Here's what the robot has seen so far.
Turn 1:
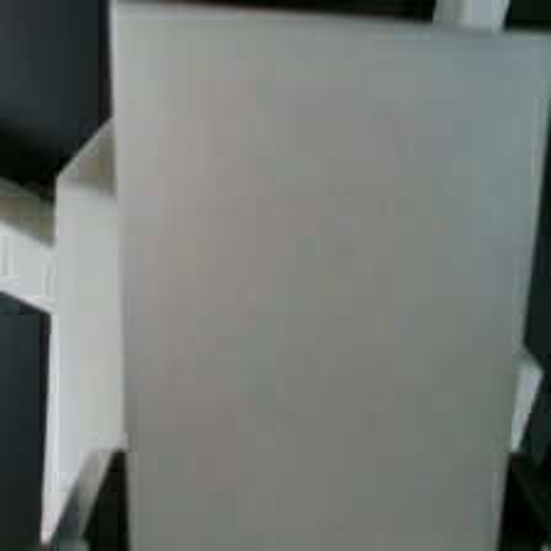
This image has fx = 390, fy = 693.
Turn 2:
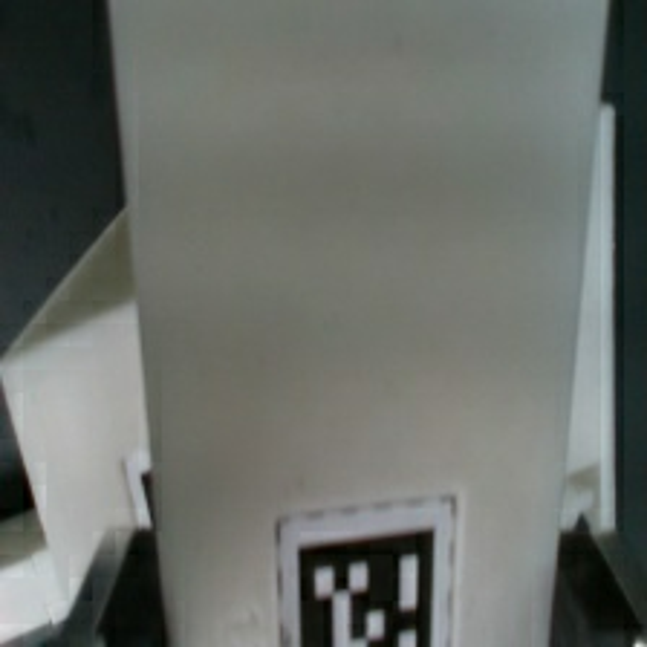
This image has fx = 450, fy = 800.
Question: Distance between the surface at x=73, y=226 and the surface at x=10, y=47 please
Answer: 4.9 centimetres

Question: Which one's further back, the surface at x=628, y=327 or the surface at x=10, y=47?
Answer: the surface at x=628, y=327

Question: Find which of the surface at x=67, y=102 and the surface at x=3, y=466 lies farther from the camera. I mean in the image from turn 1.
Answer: the surface at x=3, y=466

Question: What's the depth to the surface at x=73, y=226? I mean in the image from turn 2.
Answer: 21.3 centimetres

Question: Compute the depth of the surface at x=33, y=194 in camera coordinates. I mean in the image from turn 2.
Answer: 20.9 centimetres

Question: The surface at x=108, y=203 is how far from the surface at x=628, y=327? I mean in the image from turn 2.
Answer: 27.1 centimetres

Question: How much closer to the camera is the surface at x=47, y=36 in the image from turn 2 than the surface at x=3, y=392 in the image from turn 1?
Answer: 3.4 centimetres

